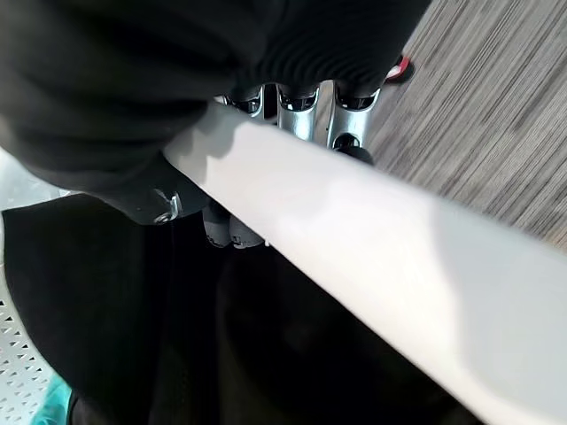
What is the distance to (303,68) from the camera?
0.071 m

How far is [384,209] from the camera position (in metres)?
0.054

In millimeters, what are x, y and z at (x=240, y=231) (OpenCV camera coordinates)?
(-12, 3, 110)

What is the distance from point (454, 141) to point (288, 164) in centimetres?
82.3

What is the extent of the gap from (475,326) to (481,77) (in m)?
0.888

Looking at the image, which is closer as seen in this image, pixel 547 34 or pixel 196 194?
pixel 196 194

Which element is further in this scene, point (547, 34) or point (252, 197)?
point (547, 34)

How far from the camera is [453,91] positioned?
0.733 m

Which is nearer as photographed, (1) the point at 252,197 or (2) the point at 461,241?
(2) the point at 461,241

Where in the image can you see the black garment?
(178,336)

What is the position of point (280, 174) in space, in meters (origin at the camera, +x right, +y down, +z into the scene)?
(0.002, -0.012, 0.064)

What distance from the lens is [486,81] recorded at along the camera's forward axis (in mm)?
679

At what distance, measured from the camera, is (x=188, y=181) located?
0.088 metres

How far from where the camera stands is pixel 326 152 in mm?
63

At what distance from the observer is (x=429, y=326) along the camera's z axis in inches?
2.07

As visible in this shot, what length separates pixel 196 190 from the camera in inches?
3.68

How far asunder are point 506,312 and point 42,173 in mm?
96

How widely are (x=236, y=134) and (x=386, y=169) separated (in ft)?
2.824
